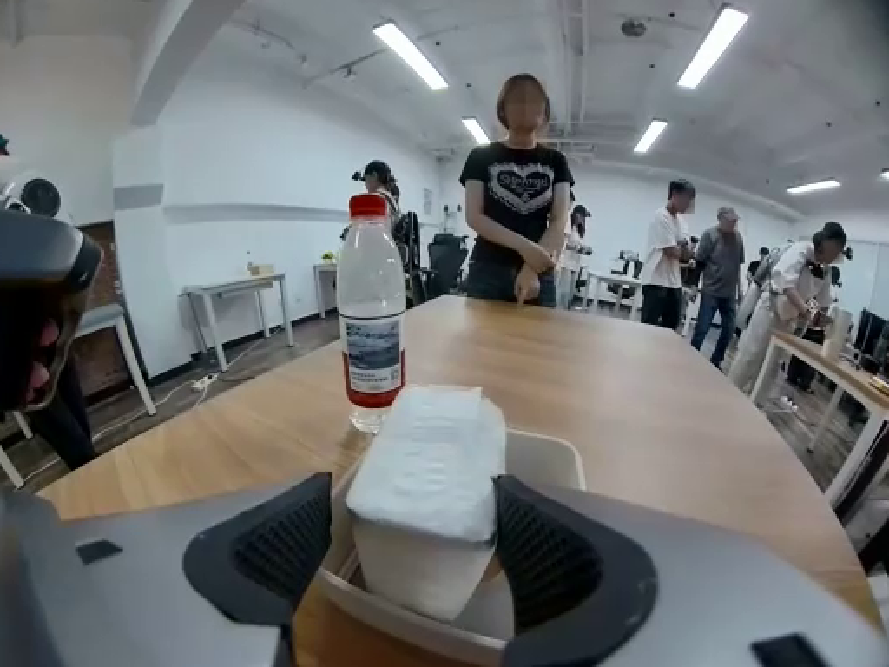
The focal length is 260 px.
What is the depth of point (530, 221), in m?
0.842
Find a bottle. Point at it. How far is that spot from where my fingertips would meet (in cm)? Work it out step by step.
Where the fingertips would meet: at (392, 479), depth ≈ 10.7 cm
Bottle: at (370, 273), depth ≈ 21.8 cm
Forward = object depth − fingertip depth = 21.8 − 10.7 = 11.1 cm
Right of the fingertips ≈ -2.5 cm
Down from the fingertips ≈ -12.4 cm
Straight-line distance = √(forward² + right² + down²) = √(11.1² + (-2.5)² + (-12.4)²) = 16.8 cm
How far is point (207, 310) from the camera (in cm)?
174.0
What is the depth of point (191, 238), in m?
1.827
